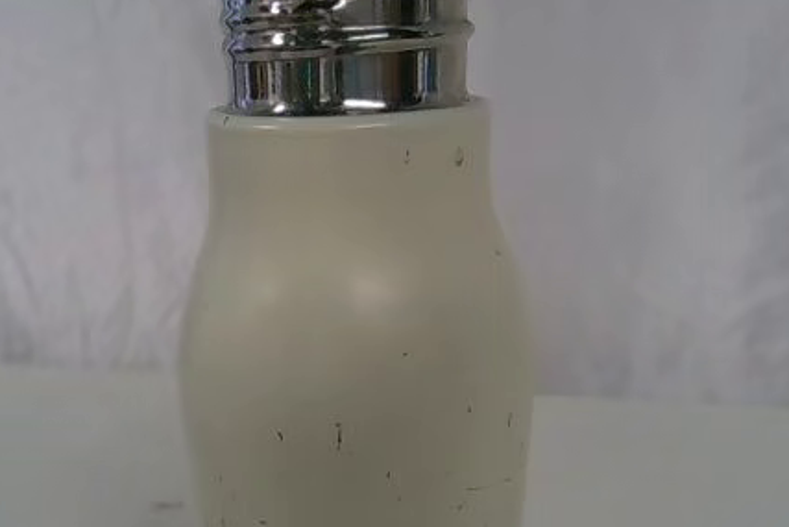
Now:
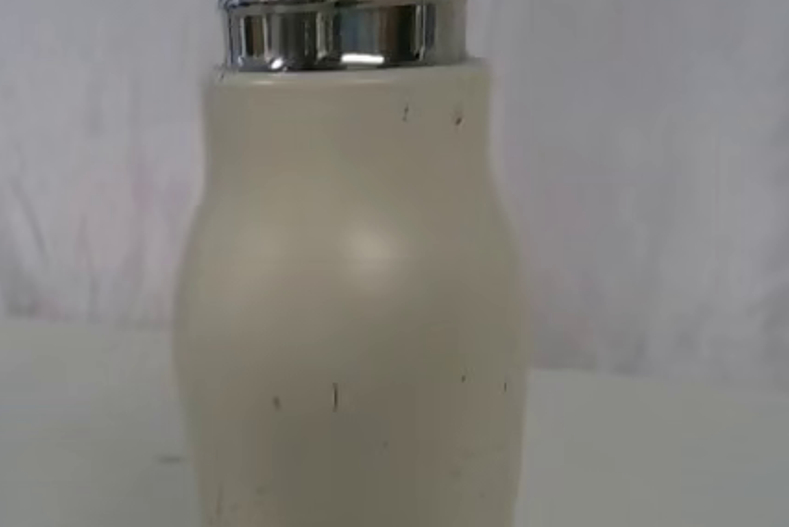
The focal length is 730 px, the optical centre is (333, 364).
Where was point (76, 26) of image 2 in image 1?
[60, 81]
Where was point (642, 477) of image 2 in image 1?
[631, 504]
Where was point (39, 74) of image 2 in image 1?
[25, 128]
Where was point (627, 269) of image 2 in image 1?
[608, 294]
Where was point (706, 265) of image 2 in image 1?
[686, 287]
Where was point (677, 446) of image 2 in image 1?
[664, 470]
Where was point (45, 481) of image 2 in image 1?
out of view
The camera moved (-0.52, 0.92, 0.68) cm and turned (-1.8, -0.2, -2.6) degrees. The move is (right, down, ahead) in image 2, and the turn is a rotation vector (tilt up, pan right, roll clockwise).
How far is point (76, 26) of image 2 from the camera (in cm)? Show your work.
Match in image 1: (60, 81)
Lens distortion: small
Corrected for the turn = (60, 81) rotated by (1.8, 0.2, 2.6) degrees = (73, 42)
Shift in y = 42 - 26 = 16 px
Pixels from centre = 42 - 364 = -322 px
Depth = (focal length * move down - pixels from centre * move ahead) / shift = (730 * 0.92 - (-322) * 0.68) / 16 = (671.6 - (-218.96)) / 16 = 890.56 / 16 = 55.7 cm
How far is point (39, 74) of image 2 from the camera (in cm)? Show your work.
Match in image 1: (25, 128)
Lens distortion: small
Corrected for the turn = (25, 128) rotated by (1.8, 0.2, 2.6) degrees = (36, 89)
Shift in y = 89 - 74 = 15 px
Pixels from centre = 89 - 364 = -275 px
Depth = (focal length * move down - pixels from centre * move ahead) / shift = (730 * 0.92 - (-275) * 0.68) / 15 = (671.6 - (-187)) / 15 = 858.6 / 15 = 57.2 cm
